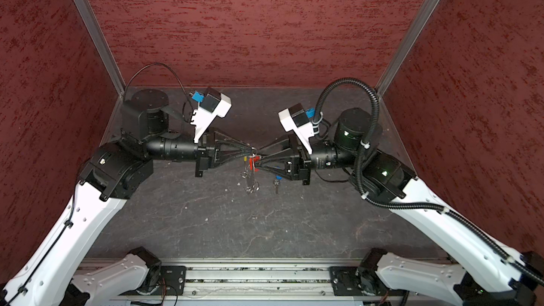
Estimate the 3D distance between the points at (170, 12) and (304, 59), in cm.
56.9
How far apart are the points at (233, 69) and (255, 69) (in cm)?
9.8
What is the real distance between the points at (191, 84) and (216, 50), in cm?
24.3
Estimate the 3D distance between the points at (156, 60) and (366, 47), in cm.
87.6
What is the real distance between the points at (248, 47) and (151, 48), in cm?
39.5
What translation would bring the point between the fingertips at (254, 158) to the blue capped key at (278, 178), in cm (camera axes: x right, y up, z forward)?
10.6, -13.5, 40.7
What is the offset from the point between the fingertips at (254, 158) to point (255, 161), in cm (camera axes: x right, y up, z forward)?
0.1, -0.4, -1.3
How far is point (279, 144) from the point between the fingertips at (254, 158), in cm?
5.7
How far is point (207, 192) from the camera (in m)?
0.93
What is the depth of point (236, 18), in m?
1.00
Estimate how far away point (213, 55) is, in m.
1.13
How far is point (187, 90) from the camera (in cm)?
124.9
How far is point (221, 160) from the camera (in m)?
0.50
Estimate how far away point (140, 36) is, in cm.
106.1
